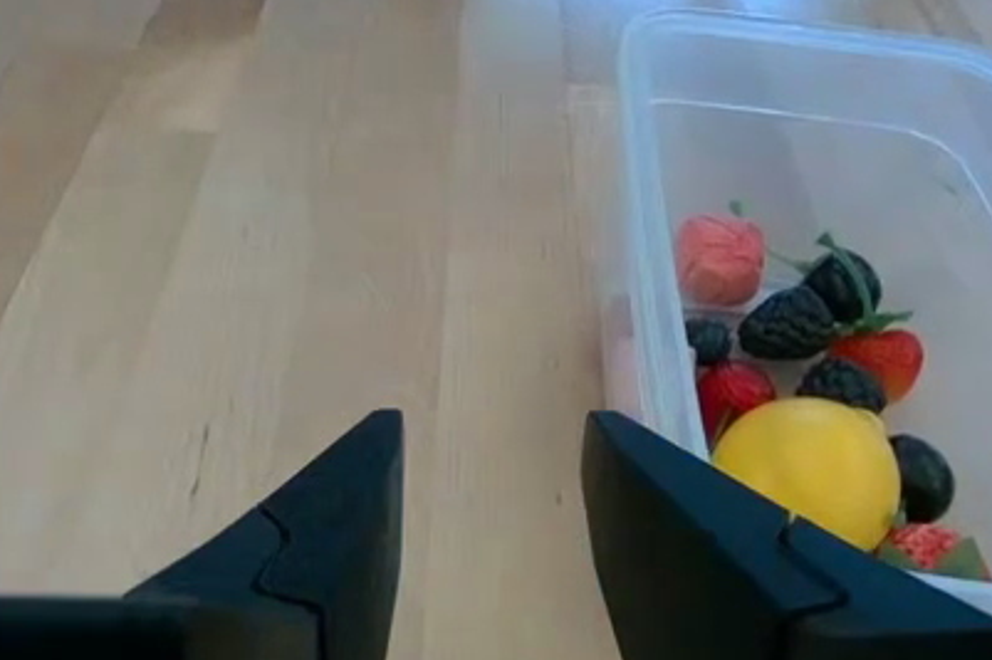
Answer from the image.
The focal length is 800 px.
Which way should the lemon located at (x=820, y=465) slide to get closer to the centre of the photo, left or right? Left.
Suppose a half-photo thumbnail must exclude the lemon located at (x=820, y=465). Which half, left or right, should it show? Left.
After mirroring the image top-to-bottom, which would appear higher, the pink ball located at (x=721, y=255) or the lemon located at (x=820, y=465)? The lemon.
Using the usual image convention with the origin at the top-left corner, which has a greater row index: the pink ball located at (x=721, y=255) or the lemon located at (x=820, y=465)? The lemon.
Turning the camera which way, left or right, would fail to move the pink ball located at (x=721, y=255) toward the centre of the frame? Left.
